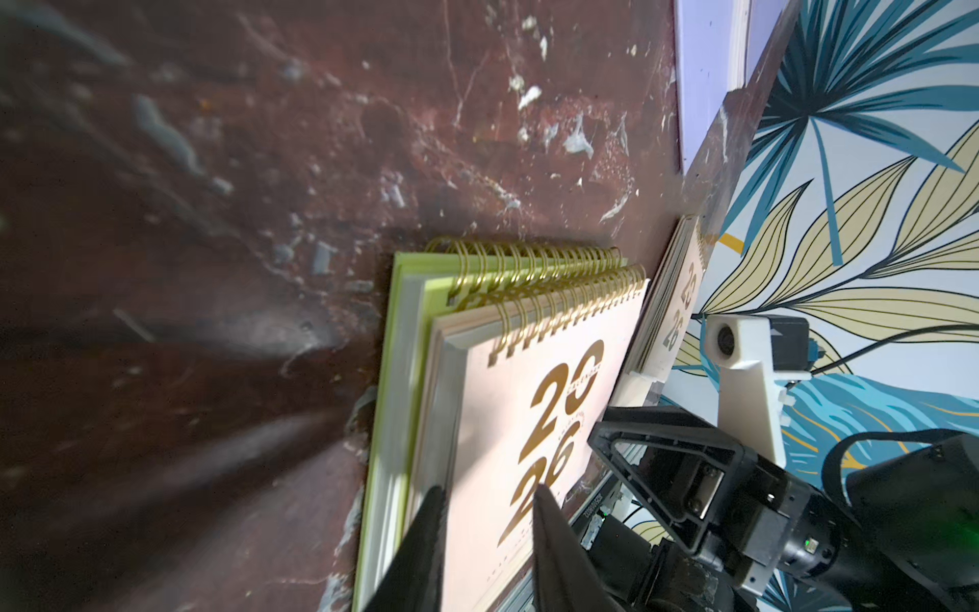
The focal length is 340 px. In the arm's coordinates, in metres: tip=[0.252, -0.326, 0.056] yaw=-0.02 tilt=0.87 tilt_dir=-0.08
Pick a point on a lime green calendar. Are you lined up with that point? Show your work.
Lime green calendar: pixel (382, 424)
Spot straight below the gripper: (466, 479)
Gap right in the image: about -0.009 m
Gap up in the image: about 0.012 m
Image right, in the arm's axes = (cos(yaw), sin(yaw)) = (cos(-0.02), sin(-0.02)) = (1.000, -0.020)
Image up, in the arm's axes = (-sin(yaw), cos(yaw)) = (0.020, 1.000)
Move = gap right * image right + gap up * image up = -0.009 * (1.000, -0.020) + 0.012 * (0.020, 1.000) = (-0.009, 0.012) m
Target = tip + move = (0.252, -0.326) + (-0.009, 0.012) = (0.243, -0.314) m
Length of the move = sqrt((-0.009)^2 + 0.012^2) = 0.015 m
Lined up (within 0.02 m)? 0.015 < 0.02, so yes
